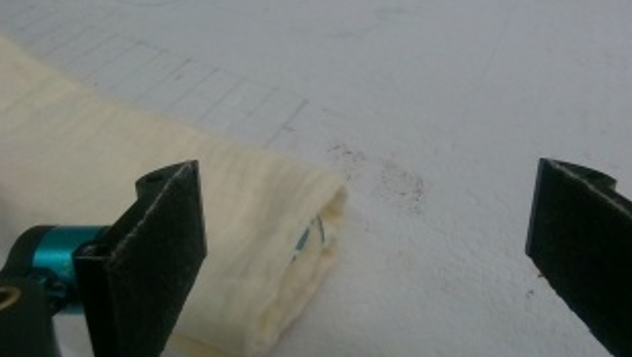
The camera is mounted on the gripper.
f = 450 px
1. Estimate the distance between the camera and the surface at <222, 150>. Give it in cm. Roughly is fine. Tell me briefly.
Maybe 18 centimetres.
2. How do the surface at <99, 40> and the surface at <559, 339> compare, which is closer to the camera? Tell me briefly.
It's the surface at <559, 339>.
3. What is the range offset of the surface at <115, 46> behind the surface at <294, 331> in cm? Roughly is fine. Tell me briefly.
Roughly 12 centimetres farther from the camera.
